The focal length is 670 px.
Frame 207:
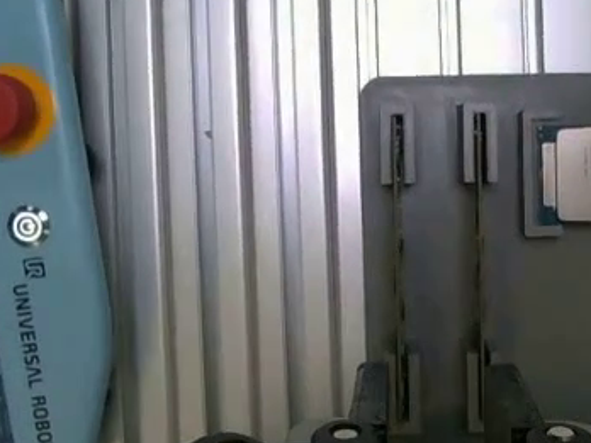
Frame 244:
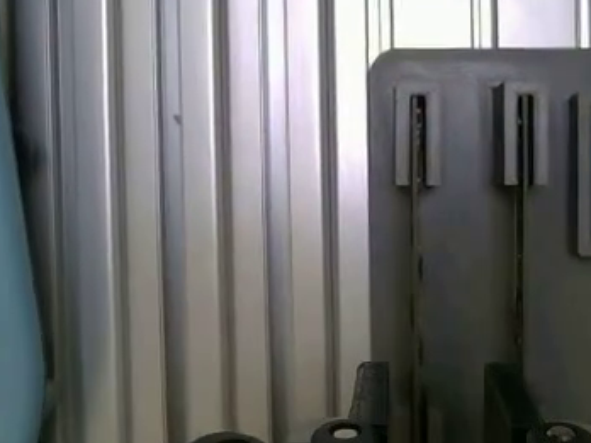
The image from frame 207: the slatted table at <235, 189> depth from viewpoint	326 mm
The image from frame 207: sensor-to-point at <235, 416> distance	333 mm
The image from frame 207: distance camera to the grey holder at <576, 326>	303 mm
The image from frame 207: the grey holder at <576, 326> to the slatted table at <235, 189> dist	174 mm
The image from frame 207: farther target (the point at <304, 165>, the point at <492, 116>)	The point at <304, 165>
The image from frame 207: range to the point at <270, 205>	324 mm
